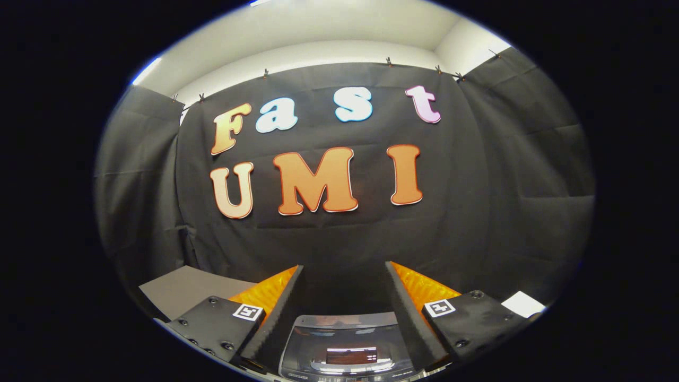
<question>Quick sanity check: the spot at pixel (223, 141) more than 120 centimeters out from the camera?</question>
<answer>no</answer>
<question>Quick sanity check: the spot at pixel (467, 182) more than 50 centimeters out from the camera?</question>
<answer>yes</answer>
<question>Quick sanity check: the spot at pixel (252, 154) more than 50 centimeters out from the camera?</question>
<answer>yes</answer>
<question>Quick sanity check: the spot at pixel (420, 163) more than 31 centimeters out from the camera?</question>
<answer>yes</answer>
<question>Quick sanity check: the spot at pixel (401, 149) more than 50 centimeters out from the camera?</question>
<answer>yes</answer>
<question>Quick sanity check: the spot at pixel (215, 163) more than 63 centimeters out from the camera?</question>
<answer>yes</answer>
